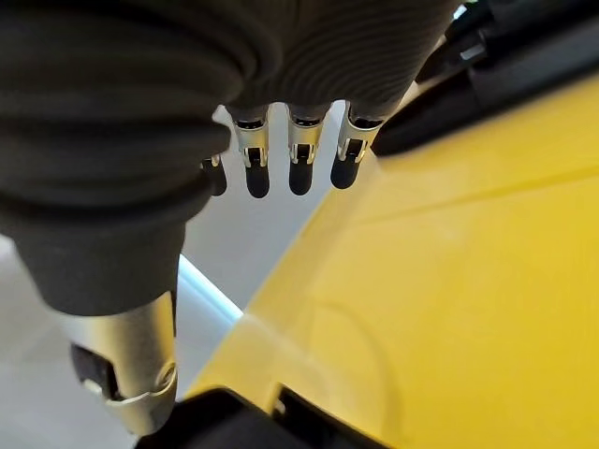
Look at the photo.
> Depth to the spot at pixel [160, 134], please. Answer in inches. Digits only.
2.1
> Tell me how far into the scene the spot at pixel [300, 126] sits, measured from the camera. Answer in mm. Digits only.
153
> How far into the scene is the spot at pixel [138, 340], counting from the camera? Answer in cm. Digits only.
8.0
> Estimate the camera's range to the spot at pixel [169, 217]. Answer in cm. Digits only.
6.2
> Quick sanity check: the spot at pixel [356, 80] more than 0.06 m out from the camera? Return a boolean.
True
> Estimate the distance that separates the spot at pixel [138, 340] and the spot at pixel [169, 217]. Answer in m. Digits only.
0.040
